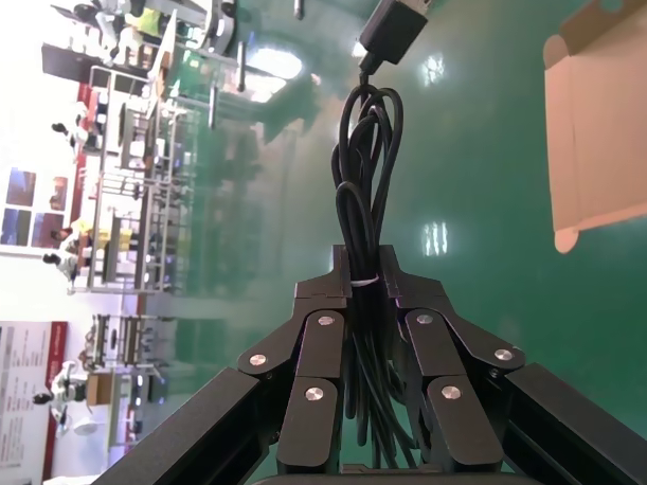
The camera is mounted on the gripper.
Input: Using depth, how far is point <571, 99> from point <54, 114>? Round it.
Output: 14 feet
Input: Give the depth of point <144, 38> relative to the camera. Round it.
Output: 12 feet
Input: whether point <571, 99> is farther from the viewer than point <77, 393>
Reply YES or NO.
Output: NO
